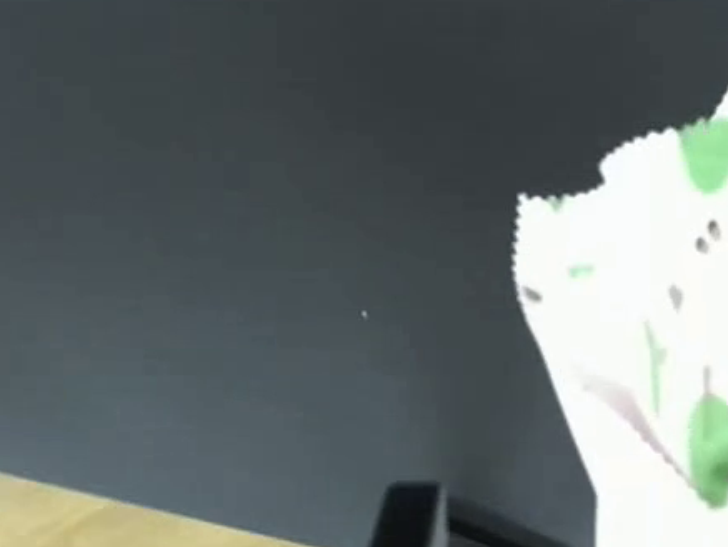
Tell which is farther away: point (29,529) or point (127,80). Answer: point (29,529)
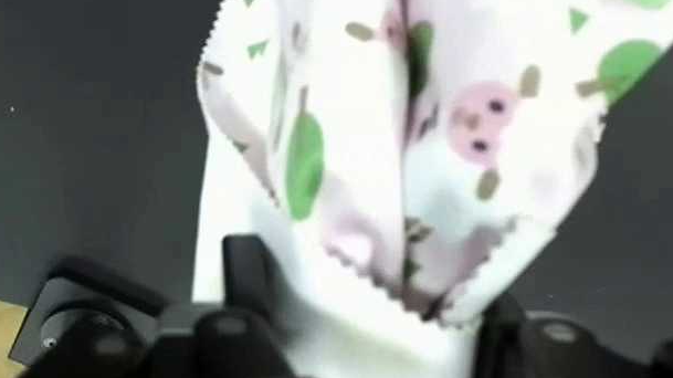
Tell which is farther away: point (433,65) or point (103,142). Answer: point (103,142)
